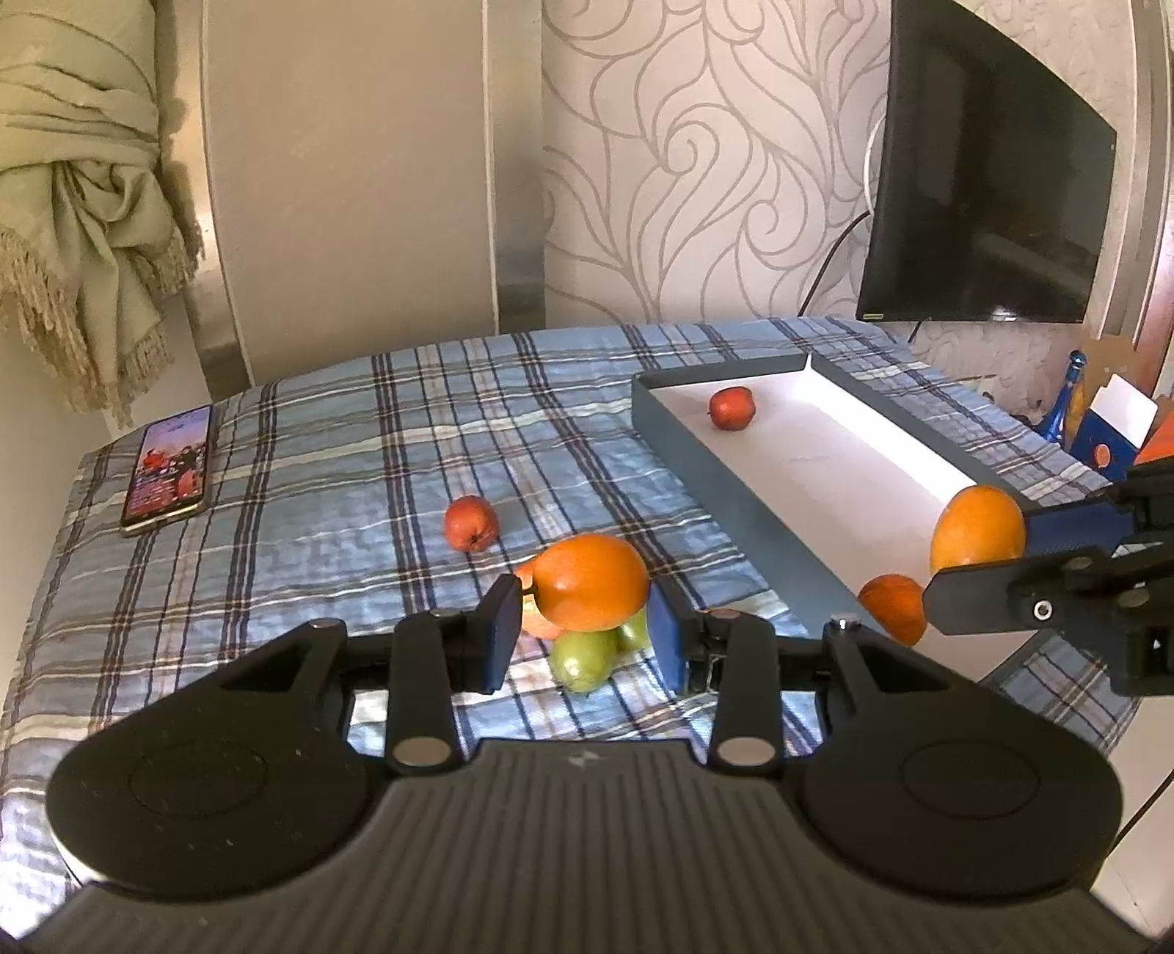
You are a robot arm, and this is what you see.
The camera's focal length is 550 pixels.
Input: Would pushing the TV seen at column 996, row 164 to the right, as seen from the camera, move it toward the orange seen at column 593, row 577?
Output: no
Input: Which way, rightward or leftward in the camera's view, must the orange seen at column 593, row 577 be slid to knock into the TV seen at column 996, row 164?
Output: rightward
Input: Suppose a cable pulls the red fruit seen at column 470, row 521 and the TV seen at column 996, row 164 toward the lens at the same speed. Does the TV seen at column 996, row 164 arrive first?
Output: no
Input: Is it correct to say that the red fruit seen at column 470, row 521 sits nearer to the camera than the orange seen at column 593, row 577?
Output: no
Input: To centre the phone seen at column 169, row 481 in the photo, should the phone seen at column 169, row 481 be slid right or left, as seen from the camera?
Output: right
